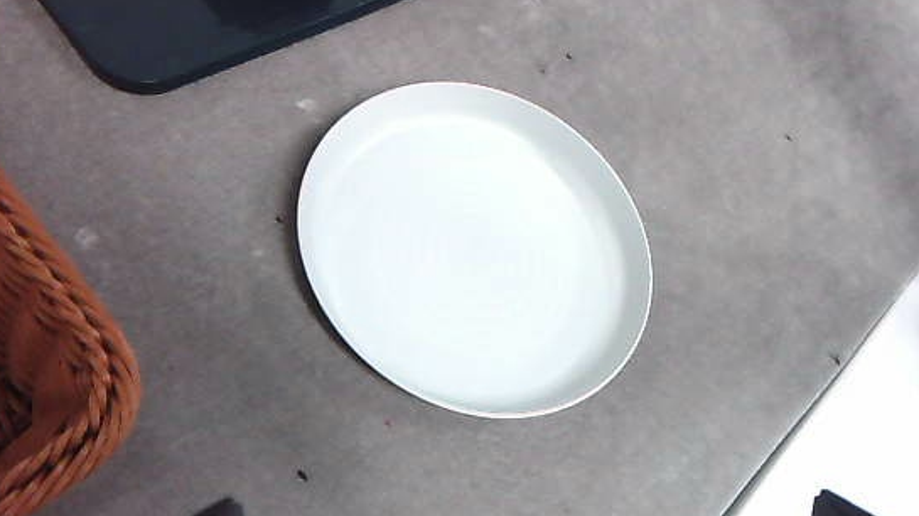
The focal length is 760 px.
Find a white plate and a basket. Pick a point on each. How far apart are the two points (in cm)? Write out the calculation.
White plate: pixel (474, 247), depth ~ 39.9 cm
Basket: pixel (58, 371), depth ~ 26.4 cm
Difference across the image ~ 14.5 cm
Depth difference = 39.9 - 26.4 = 13.5 cm
Straight-line distance = sqrt(difference across the image**2 + depth difference**2) = sqrt(14.5**2 + 13.5**2) = 19.8 cm
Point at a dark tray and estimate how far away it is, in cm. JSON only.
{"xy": [164, 5], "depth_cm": 37.8}
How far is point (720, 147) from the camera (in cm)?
50.4
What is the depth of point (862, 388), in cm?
47.4
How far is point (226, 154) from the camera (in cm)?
36.9
